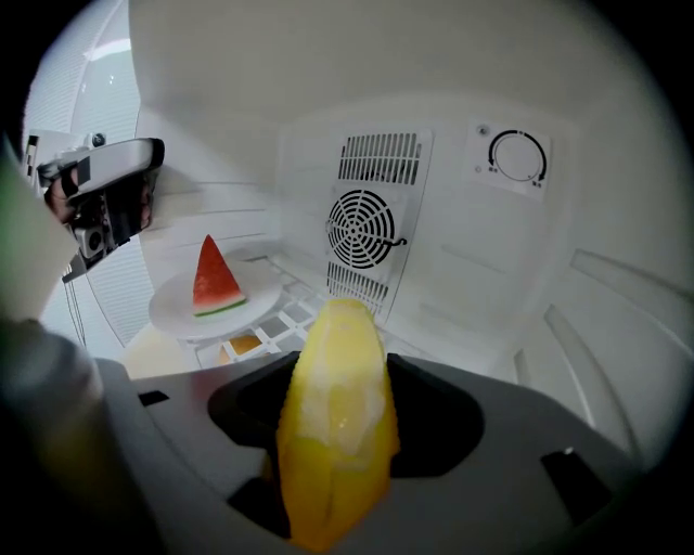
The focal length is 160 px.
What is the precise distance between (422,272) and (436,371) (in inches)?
3.82

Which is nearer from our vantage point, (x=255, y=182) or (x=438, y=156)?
(x=438, y=156)

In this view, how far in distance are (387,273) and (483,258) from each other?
0.088m

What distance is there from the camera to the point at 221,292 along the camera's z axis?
0.133m

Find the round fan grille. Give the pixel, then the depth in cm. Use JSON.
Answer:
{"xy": [363, 234], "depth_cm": 15.8}

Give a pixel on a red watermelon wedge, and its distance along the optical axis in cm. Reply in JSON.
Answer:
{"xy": [216, 275], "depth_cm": 13.1}

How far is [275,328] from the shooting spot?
0.140m

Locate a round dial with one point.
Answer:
(516, 158)

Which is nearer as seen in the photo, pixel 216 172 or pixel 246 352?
pixel 246 352

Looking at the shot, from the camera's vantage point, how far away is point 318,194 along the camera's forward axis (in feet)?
0.639

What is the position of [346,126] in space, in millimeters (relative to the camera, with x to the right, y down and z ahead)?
(-1, -165, 144)

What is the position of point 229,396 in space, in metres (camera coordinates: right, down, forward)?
(-0.041, 0.042, 0.043)

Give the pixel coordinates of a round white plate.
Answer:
(179, 308)

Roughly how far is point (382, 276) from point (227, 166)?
0.249m

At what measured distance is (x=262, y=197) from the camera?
0.228m

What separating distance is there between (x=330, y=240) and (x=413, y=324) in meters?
0.135

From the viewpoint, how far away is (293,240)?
25.0 centimetres

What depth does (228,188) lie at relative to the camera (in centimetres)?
18.3

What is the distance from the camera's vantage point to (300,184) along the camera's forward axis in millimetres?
209

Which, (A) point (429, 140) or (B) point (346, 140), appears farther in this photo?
(B) point (346, 140)

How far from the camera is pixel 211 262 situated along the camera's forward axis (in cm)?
12.8
